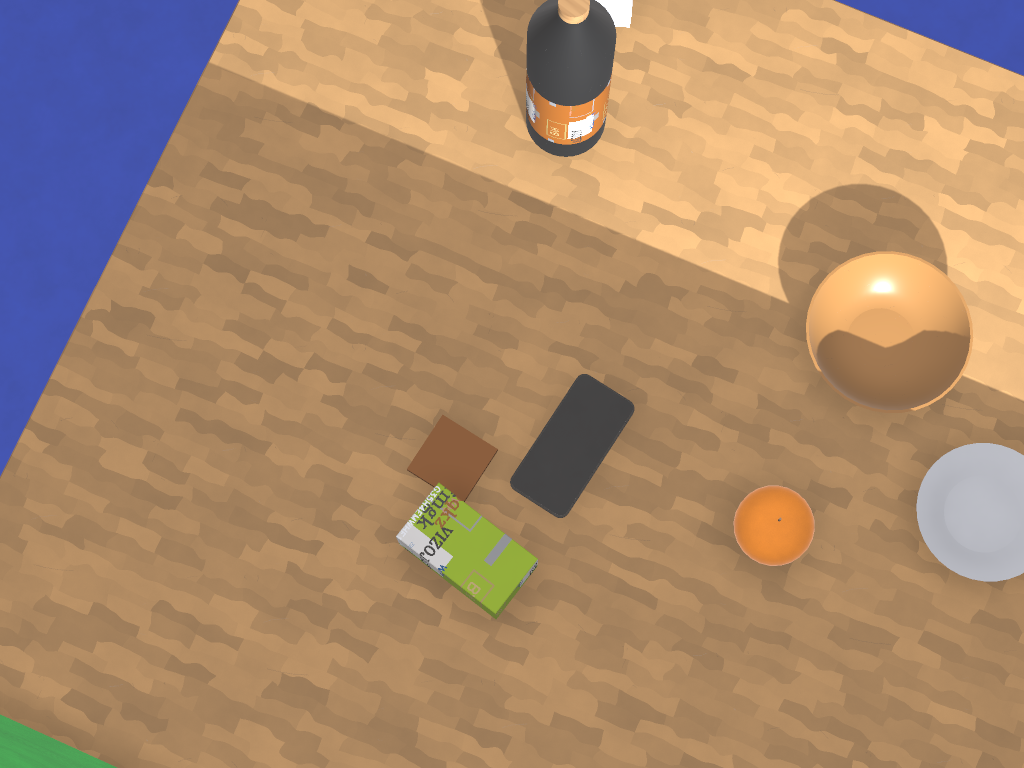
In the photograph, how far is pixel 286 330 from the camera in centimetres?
201.7

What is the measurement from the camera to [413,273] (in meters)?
2.03

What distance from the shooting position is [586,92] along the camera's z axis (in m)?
1.88

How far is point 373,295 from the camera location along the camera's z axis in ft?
6.64

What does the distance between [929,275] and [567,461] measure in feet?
1.42

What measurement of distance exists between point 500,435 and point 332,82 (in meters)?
0.44

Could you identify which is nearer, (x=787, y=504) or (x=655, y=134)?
(x=787, y=504)

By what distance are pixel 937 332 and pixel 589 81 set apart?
0.47 metres

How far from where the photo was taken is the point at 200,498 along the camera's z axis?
197.8cm

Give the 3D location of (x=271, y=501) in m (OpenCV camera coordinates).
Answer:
(-0.254, 0.124, 1.977)

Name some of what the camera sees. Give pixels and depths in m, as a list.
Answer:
- phone (572,445): 1.980 m
- bowl (889,332): 2.010 m

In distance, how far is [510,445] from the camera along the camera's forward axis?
1.99 metres

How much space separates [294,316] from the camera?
2.02 metres

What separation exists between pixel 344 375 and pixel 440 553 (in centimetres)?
23.5

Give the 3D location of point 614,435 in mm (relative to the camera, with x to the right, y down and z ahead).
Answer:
(108, 54, 1983)

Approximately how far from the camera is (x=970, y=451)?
1.97 metres
